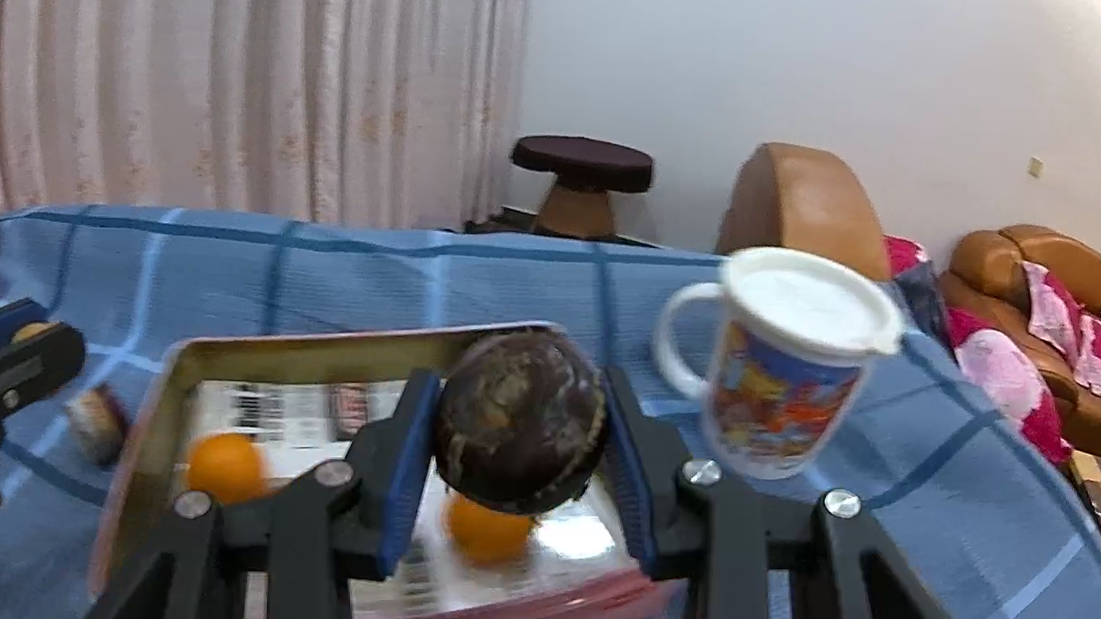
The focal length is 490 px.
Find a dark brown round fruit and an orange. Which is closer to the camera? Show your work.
Dark brown round fruit: at (521, 416), depth ≈ 9.6 cm
Orange: at (226, 466), depth ≈ 15.5 cm
Depths: 9.6 < 15.5
Answer: dark brown round fruit
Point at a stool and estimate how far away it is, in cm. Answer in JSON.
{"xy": [588, 170], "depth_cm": 190.3}
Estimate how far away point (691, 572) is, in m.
0.063
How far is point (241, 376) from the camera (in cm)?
21.8
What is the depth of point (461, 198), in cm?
230.4
